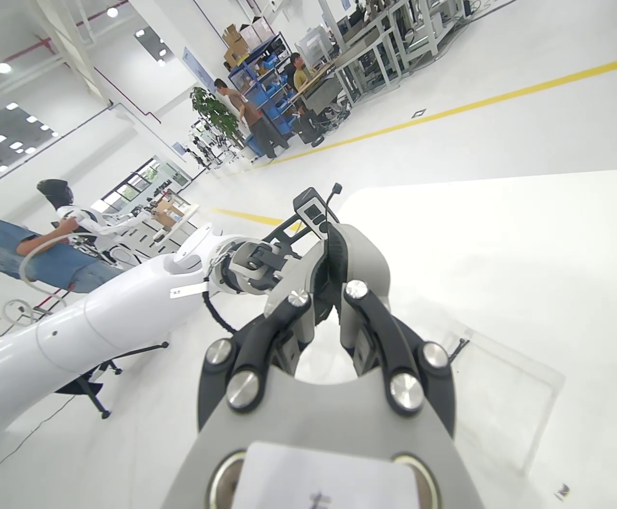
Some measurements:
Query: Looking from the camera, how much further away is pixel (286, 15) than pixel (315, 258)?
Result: 402 centimetres more distance.
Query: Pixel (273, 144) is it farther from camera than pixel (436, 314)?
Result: Yep
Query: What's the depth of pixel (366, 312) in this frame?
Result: I'd estimate 8 centimetres.
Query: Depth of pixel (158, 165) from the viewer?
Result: About 569 centimetres from the camera.
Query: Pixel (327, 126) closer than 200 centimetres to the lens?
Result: Nope
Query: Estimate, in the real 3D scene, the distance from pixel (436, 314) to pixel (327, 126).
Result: My estimate is 393 centimetres.
